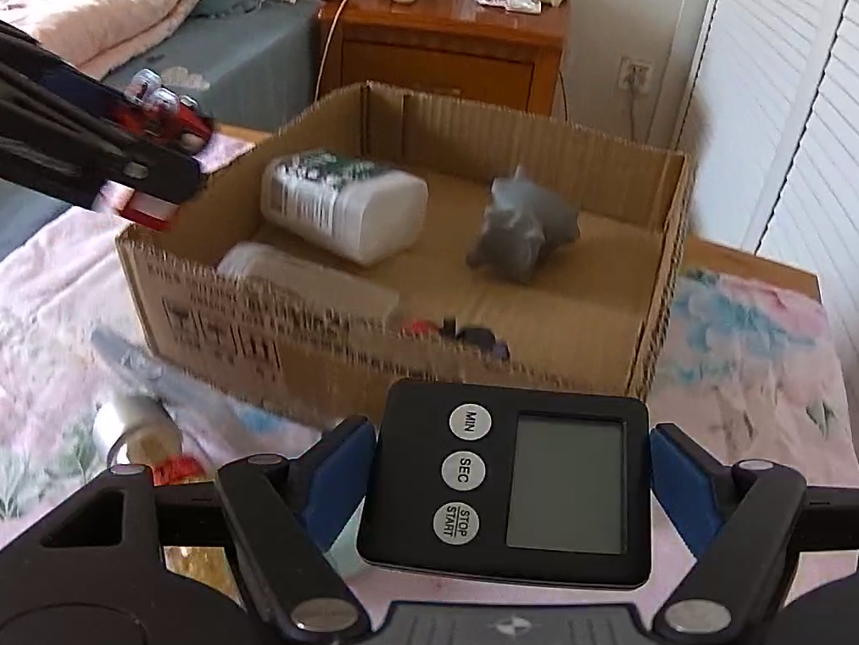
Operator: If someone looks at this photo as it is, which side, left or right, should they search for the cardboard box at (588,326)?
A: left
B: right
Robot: B
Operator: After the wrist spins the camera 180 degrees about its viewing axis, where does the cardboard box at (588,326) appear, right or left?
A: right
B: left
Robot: B
